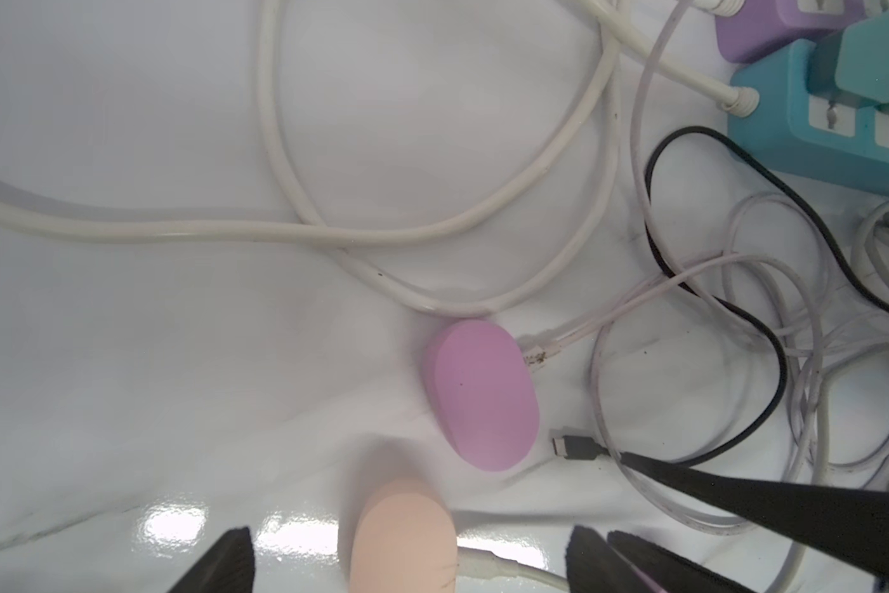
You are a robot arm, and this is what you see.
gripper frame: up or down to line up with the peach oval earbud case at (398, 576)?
Down

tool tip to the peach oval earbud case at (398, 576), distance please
Approximately 7.6 cm

